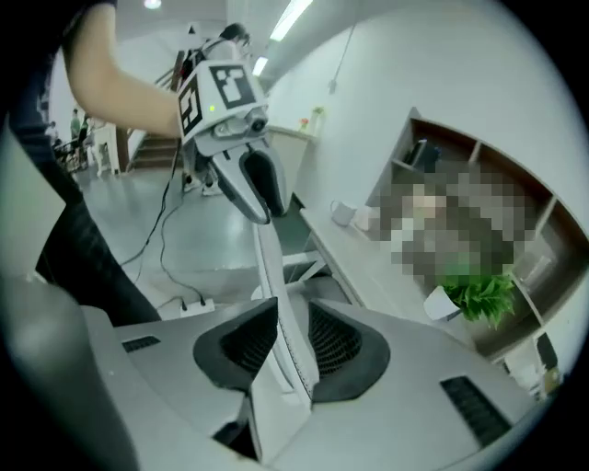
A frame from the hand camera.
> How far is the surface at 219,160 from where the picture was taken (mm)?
124 millimeters
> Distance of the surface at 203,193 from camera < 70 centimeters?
no
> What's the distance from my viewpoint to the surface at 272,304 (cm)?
9.7 centimeters
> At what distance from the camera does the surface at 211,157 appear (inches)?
4.7 inches
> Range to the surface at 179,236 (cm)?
78.4 centimeters
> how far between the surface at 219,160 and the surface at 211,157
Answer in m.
0.009 meters
